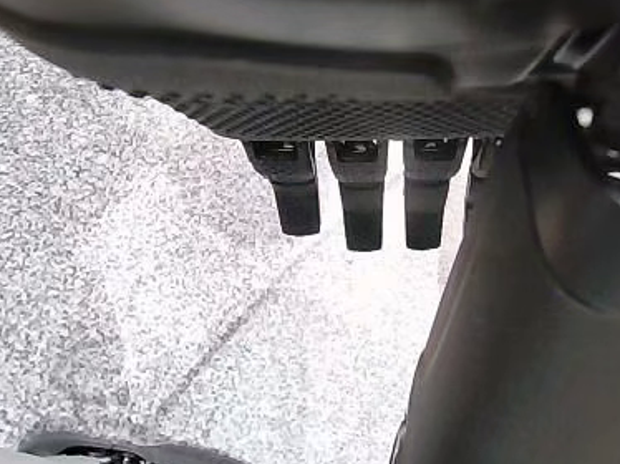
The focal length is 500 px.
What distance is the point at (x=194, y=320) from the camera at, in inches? Roughly 18.9 inches.
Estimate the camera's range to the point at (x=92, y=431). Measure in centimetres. Its depth is about 43.0 centimetres.
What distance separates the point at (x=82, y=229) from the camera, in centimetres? Roughly 48.9 centimetres from the viewpoint.
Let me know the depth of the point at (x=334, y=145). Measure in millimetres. Its depth is about 129 millimetres.
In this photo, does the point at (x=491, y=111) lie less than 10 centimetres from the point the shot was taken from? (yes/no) yes
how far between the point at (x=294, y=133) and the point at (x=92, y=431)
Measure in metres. Approximately 0.419 metres.
